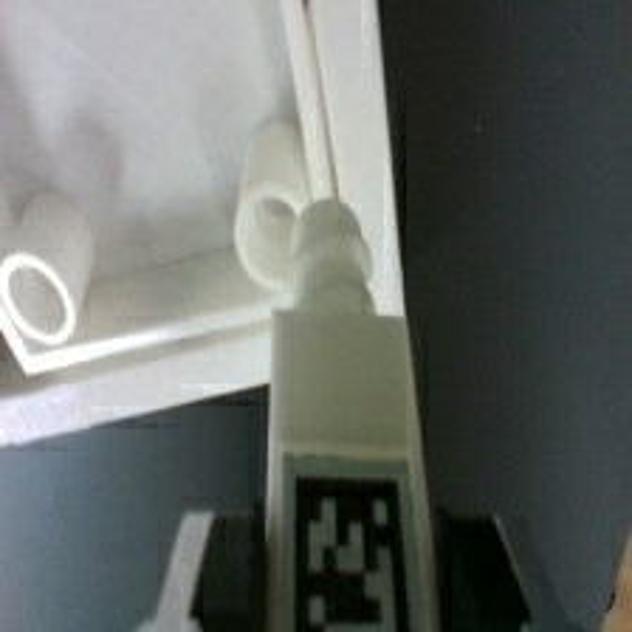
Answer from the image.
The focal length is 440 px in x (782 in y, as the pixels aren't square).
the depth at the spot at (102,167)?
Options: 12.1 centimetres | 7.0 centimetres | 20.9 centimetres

20.9 centimetres

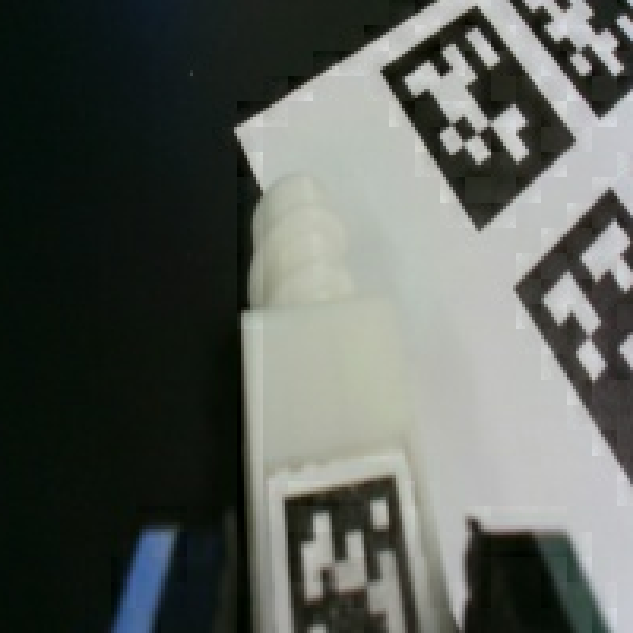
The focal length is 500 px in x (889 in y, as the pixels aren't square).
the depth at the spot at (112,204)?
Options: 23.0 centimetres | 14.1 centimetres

14.1 centimetres

